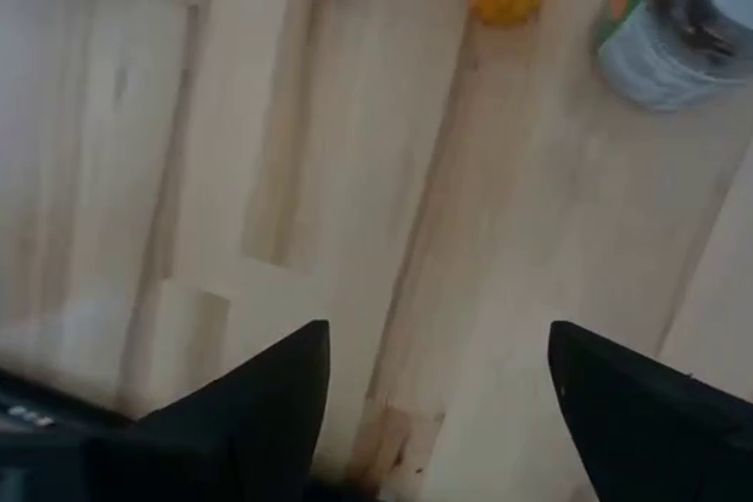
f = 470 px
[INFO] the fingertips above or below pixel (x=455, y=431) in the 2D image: above
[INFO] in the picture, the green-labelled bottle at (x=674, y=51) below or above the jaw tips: above
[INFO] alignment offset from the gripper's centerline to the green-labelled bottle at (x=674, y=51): 0.068 m right, 0.068 m up
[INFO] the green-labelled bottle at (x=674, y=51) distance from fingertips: 0.108 m
